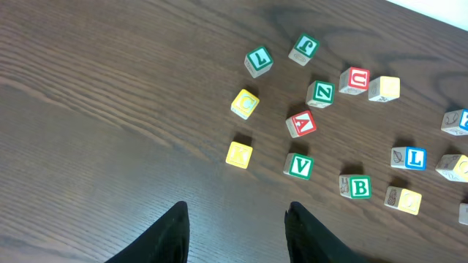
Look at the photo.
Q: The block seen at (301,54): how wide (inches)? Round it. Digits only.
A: 1
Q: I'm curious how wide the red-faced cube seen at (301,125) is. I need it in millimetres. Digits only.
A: 38
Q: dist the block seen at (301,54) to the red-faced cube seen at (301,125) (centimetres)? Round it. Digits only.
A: 11
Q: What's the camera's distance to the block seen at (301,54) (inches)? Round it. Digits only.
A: 14
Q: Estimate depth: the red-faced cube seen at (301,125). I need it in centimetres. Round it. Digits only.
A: 33
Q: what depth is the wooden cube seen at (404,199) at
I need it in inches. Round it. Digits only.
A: 13
